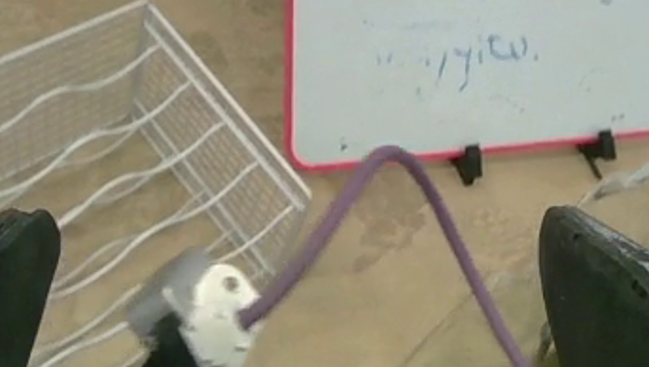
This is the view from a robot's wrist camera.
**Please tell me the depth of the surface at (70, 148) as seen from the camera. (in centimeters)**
67.0 cm

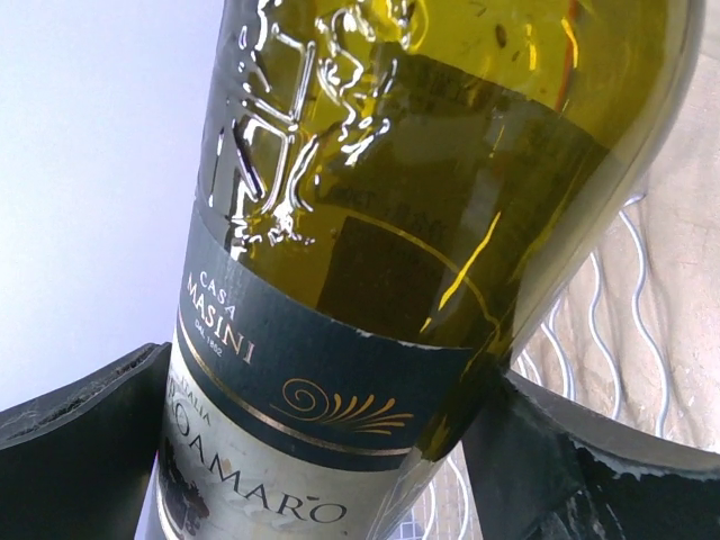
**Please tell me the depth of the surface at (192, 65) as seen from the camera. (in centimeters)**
56.3 cm

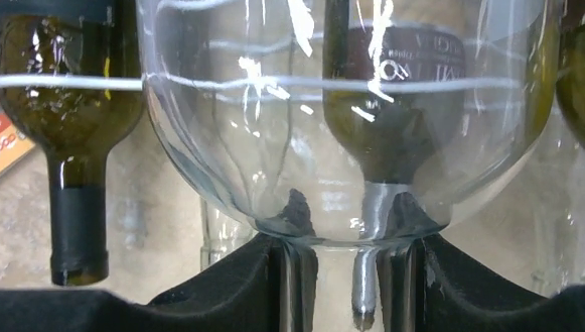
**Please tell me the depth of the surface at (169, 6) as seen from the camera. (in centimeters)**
9.6 cm

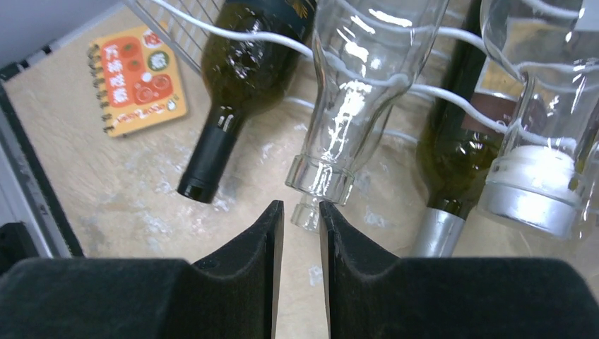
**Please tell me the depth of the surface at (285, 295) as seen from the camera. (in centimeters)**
26.9 cm

